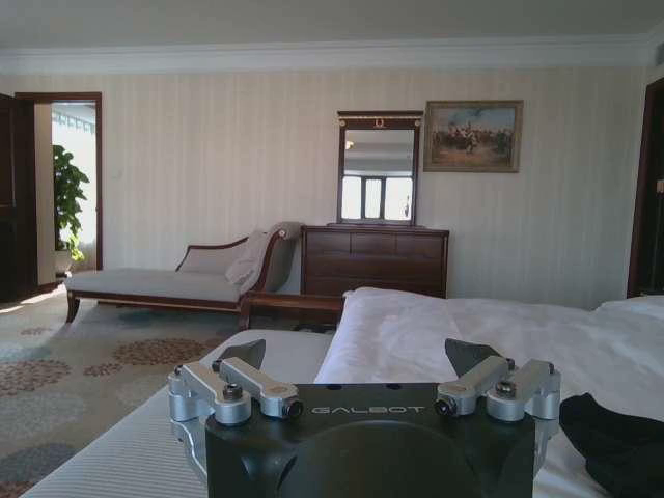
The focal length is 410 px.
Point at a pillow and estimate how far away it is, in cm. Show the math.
Location: (243, 267)
Endpoints: (232, 282), (264, 233)
Size in pixels = sqrt((264 - 232)^2 + (282 - 233)^2) = 59 px
True size ≈ 47.7 cm
Depth = focal length * true size / size in pixels = 410 * 47.7 / 59 = 331.5 cm
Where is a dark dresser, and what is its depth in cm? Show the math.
Location: (344, 256)
Endpoints: (302, 259), (446, 262)
Size in pixels = sqrt((446 - 302)^2 + (262 - 259)^2) = 144 px
True size ≈ 112.3 cm
Depth = focal length * true size / size in pixels = 410 * 112.3 / 144 = 319.7 cm
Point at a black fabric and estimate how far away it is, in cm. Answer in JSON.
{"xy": [620, 446], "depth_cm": 42.9}
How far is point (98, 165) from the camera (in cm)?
396.2
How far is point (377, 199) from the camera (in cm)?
360.9
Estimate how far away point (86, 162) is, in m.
4.210
